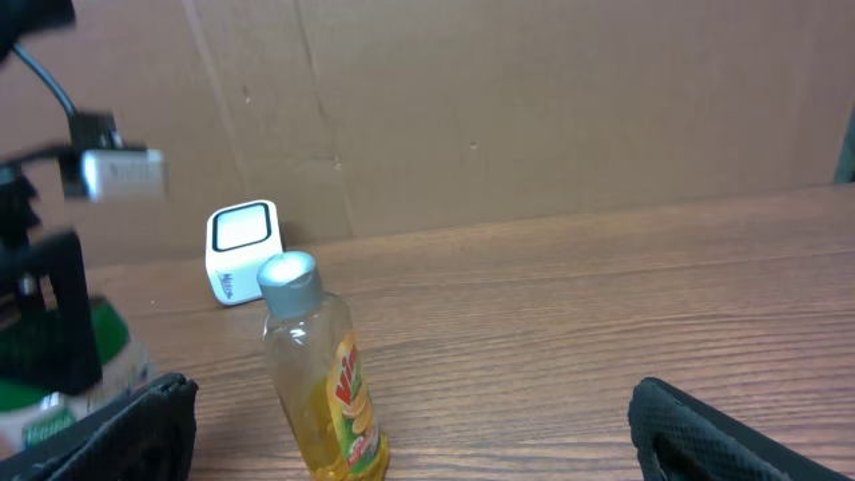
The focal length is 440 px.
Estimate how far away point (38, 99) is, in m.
0.61
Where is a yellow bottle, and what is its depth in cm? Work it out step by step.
Position in the image: (310, 340)
Opposite edges: (273, 384), (359, 358)
Size in pixels = √((359 - 273)² + (384 - 358)²) = 90 px
Real size ≈ 4.9 cm
Depth = focal length · real size / size in pixels = 440 · 4.9 / 90 = 24.0 cm
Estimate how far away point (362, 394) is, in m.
0.26
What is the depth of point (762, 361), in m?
0.33
